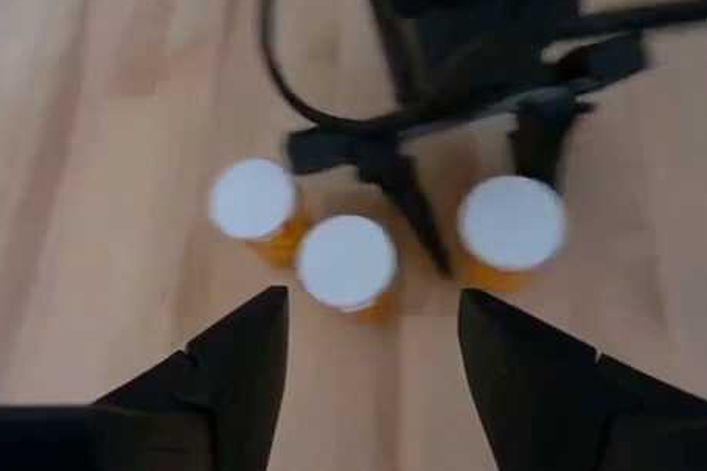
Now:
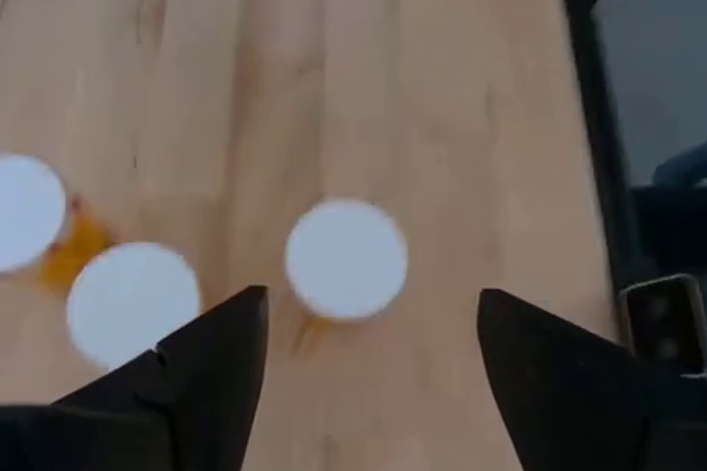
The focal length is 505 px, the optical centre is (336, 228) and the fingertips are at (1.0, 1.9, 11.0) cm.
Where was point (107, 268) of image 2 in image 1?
[326, 235]
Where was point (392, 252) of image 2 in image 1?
[552, 213]
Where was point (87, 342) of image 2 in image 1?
[316, 290]
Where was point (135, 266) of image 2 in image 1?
[345, 233]
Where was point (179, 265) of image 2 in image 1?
[377, 231]
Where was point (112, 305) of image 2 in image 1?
[331, 262]
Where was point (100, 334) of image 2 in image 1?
[324, 284]
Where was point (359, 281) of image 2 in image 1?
[524, 238]
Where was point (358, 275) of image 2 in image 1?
[524, 231]
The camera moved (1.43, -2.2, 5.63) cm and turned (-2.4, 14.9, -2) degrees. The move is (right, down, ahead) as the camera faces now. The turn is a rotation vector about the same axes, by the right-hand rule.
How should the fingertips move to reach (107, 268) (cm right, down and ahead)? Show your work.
In image 1: (326, 235)
Lens distortion: small
Corrected for the turn = (326, 235) rotated by (2.4, -14.9, 2) degrees = (191, 211)
Parallax in x = 191 - 107 = 84 px
Pixels from centre = 191 - 336 = -145 px
Depth = (focal length × move right - pixels from centre × move ahead) / parallax = (505 × 1.43 - (-145) × 5.63) / 84 = (722.15 - (-816.35)) / 84 = 1538.5 / 84 = 18.3 cm
Right of the camera = (x - centre x) × depth / focal length = (107 - 336) × 18.3 / 505 = -8.3 cm
Down from the camera = (y - centre y) × depth / focal length = (268 - 228) × 18.3 / 505 = 1.4 cm
Offset = (right, down, depth) - fingertips = (-8.3, 1.4, 18.3) - (1.0, 1.9, 11.0) = (-9.3, -0.5, 7.3) cm
Between the fingers? no
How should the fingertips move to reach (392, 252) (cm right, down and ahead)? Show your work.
In image 1: (552, 213)
Lens distortion: small
Corrected for the turn = (552, 213) rotated by (2.4, -14.9, 2) degrees = (410, 198)
Parallax in y = 198 - 252 = -54 px
Pixels from centre = 198 - 228 = -30 px
Depth = (focal length × move down - pixels from centre × move ahead) / parallax = (505 × (-2.2) - (-30) × 5.63) / (-54) = (-1111 - (-168.9)) / (-54) = -942.1 / (-54) = 17.4 cm
Right of the camera = (x - centre x) × depth / focal length = (392 - 336) × 17.4 / 505 = 1.9 cm
Down from the camera = (y - centre y) × depth / focal length = (252 - 228) × 17.4 / 505 = 0.8 cm
Offset = (right, down, depth) - fingertips = (1.9, 0.8, 17.4) - (1.0, 1.9, 11.0) = (0.9, -1.1, 6.4) cm
Between the fingers? no
